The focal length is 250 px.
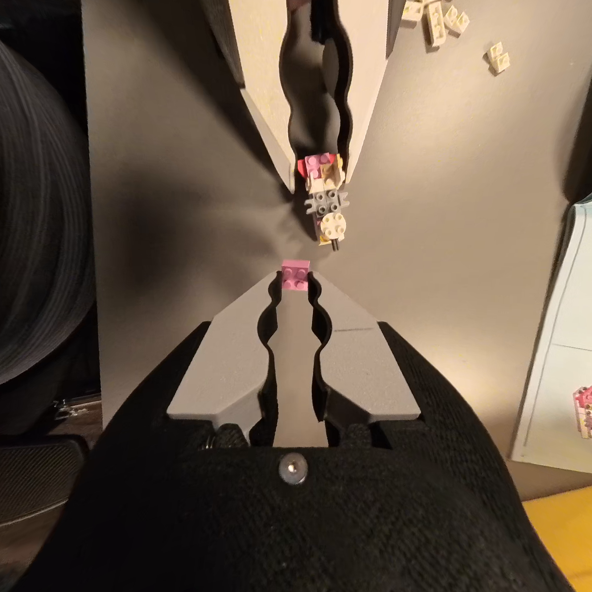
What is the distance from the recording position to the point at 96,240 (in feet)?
0.60

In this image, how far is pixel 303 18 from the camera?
0.17m

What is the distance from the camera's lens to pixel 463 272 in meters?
0.18

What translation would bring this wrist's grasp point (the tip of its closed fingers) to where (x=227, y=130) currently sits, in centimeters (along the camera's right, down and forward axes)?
(-4.8, -10.4, 2.4)

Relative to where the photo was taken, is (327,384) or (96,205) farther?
(96,205)

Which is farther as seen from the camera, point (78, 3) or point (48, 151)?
point (78, 3)

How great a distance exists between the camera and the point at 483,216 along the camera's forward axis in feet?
0.60

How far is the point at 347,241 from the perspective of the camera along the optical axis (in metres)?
0.18

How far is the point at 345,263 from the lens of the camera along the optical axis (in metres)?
0.18

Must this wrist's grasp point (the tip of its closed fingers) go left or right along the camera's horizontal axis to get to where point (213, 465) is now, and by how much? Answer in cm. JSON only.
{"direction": "left", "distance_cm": 1.6}

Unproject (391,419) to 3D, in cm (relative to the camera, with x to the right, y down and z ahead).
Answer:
(2.4, 3.1, 6.3)

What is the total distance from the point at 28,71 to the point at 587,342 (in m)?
0.50

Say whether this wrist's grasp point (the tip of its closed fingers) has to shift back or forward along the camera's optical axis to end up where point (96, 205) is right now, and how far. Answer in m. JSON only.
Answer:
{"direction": "forward", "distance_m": 0.027}

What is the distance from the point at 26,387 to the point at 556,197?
49.6 centimetres

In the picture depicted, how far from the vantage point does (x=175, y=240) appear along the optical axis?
18.3 centimetres

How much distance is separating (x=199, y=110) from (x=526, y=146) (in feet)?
0.77

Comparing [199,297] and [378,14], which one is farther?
[199,297]

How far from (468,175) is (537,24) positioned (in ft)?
0.36

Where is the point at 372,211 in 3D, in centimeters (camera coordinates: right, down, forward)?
(5.6, -6.2, 18.2)

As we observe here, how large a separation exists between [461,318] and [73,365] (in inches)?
15.14

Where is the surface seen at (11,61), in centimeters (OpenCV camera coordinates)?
(-21.4, -17.7, 18.7)

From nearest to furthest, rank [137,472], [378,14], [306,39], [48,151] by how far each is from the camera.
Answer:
[137,472] → [378,14] → [306,39] → [48,151]

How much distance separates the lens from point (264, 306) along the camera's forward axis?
104 mm

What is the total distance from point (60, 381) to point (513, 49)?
498mm

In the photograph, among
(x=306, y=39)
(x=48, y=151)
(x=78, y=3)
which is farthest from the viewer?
(x=78, y=3)

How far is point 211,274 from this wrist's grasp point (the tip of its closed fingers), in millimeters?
70

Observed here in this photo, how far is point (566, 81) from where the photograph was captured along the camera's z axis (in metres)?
0.17
